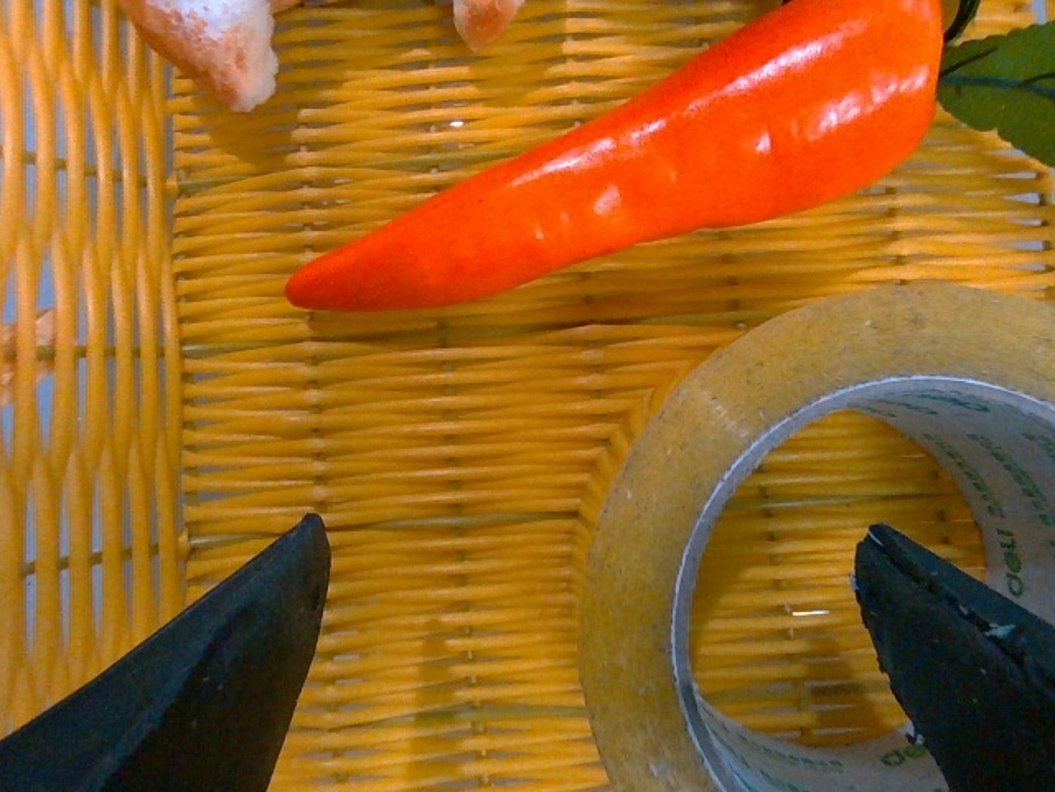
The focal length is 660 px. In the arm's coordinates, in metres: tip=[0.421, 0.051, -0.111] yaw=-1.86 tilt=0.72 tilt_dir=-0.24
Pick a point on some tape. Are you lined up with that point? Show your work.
Tape: pixel (647, 523)
Where the gripper would land if it went straight down: (583, 543)
Error right in the picture ≈ 0.010 m
Error up in the picture ≈ 0.003 m
Picture right, in the arm's axes = (cos(yaw), sin(yaw)) = (cos(-1.86), sin(-1.86)) = (-0.285, -0.958)
Picture up, in the arm's axes = (-sin(yaw), cos(yaw)) = (0.958, -0.285)
Move = error right × picture right + error up × picture up = 0.010 × (-0.285, -0.958) + 0.003 × (0.958, -0.285) = (0.000, -0.010) m
Target = tip + move = (0.421, 0.051) + (0.000, -0.010) = (0.421, 0.041) m
Length of the move = √(0.000² + (-0.010)²) = 0.010 m
Lined up (within 0.02 m)? 0.010 < 0.02, so yes
